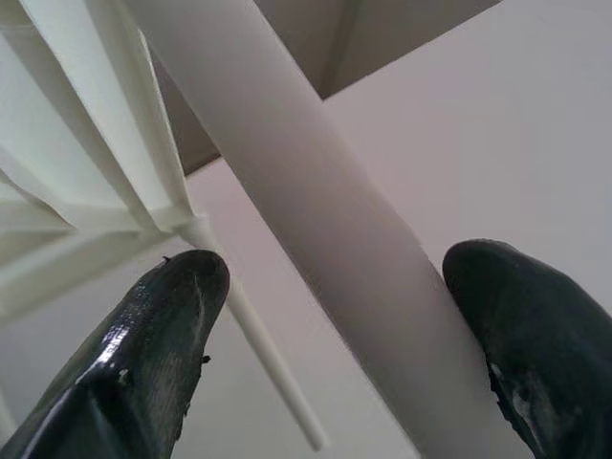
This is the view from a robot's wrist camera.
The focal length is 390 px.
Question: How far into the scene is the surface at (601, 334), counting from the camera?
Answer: I'd estimate 60 millimeters.

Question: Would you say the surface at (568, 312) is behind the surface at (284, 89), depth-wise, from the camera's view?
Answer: no

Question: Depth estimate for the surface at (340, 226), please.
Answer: Looks like 86 millimeters.

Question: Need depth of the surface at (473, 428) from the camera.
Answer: The surface at (473, 428) sits about 77 millimeters away.

